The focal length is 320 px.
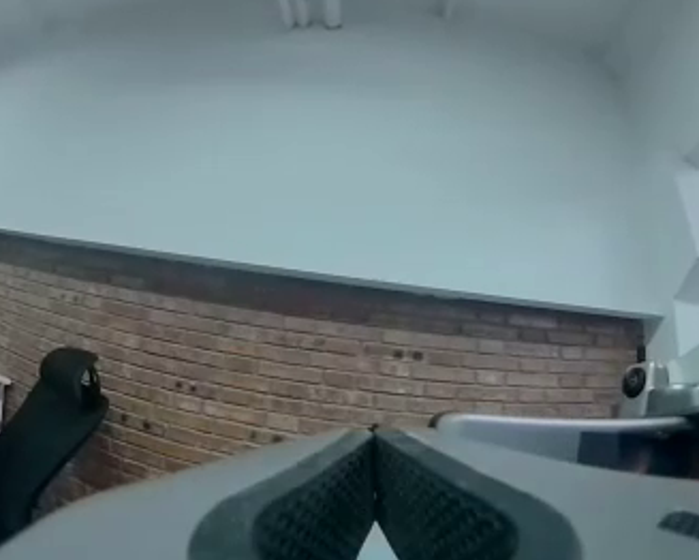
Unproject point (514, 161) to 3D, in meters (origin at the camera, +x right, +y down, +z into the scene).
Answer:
(0.695, -0.503, 1.218)

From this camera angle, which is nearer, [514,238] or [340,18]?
[514,238]

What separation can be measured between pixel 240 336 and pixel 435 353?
2.361ft

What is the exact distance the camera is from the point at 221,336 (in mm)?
1164

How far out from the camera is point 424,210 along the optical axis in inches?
45.42

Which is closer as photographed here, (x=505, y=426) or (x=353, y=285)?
(x=505, y=426)

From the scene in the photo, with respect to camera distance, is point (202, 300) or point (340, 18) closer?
point (202, 300)

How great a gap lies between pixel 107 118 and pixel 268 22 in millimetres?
988

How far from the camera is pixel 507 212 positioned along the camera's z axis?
1.152 m

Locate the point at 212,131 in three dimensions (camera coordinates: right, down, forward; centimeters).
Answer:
(-59.3, -63.3, 125.7)

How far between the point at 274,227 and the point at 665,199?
166.9 cm

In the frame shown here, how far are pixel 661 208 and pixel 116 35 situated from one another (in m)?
3.168

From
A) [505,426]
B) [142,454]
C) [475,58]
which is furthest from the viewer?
[475,58]

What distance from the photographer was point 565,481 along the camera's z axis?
61 mm

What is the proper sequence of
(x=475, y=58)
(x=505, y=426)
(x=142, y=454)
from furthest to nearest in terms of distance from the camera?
1. (x=475, y=58)
2. (x=142, y=454)
3. (x=505, y=426)

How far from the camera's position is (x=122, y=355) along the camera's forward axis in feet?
3.738

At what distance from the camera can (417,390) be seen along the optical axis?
3.646 feet

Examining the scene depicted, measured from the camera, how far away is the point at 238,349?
3.781ft

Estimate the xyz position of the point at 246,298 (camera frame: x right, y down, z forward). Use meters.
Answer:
(-0.391, 0.070, 1.205)

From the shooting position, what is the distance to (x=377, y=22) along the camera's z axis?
146.3 centimetres

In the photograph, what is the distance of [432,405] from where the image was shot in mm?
1095

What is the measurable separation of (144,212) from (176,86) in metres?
0.705

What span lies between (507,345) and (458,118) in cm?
98.4
